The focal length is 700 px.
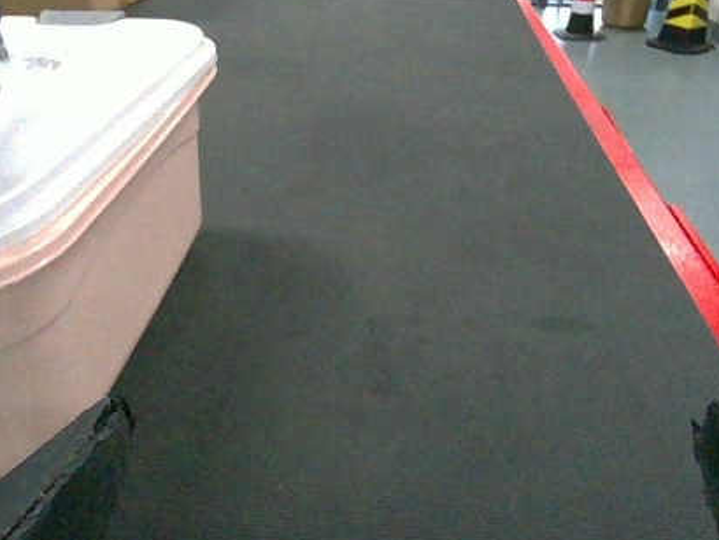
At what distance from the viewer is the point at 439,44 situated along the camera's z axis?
1.120 metres

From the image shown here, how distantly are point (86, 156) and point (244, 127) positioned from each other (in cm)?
49.1

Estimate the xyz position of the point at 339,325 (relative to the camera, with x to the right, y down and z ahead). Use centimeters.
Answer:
(-1.5, 3.8, 48.7)

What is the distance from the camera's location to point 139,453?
15.17 inches

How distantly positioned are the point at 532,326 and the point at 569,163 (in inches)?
12.01

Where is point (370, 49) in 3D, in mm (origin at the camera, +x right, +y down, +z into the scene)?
(16, -345, 1086)

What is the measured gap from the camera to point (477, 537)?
34.8 centimetres

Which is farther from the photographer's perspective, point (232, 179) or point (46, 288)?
point (232, 179)

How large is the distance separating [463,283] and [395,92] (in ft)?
1.518

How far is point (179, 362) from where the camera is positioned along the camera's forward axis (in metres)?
0.449

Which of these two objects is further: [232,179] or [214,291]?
[232,179]

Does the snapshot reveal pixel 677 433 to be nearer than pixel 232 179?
Yes

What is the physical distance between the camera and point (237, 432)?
399 millimetres

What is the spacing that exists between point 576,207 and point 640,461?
0.309m

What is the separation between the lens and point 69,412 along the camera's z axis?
353mm

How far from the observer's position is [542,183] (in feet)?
2.268

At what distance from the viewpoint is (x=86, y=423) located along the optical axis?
9.2 cm

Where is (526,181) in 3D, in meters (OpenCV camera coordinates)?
(0.165, -0.089, 0.695)

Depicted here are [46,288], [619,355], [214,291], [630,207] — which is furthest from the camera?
[630,207]

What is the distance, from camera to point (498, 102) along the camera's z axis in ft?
2.937

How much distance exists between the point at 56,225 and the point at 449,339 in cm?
27.1

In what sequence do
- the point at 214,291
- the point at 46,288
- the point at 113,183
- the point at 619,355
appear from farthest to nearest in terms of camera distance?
1. the point at 214,291
2. the point at 619,355
3. the point at 113,183
4. the point at 46,288

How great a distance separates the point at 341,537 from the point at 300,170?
0.432 m
